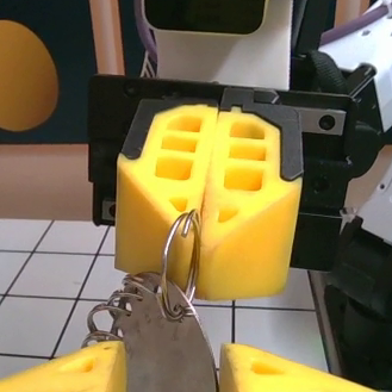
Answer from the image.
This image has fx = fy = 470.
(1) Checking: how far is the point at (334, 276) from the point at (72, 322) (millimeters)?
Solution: 309 millimeters
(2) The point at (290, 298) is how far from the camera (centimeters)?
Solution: 59.9 centimeters
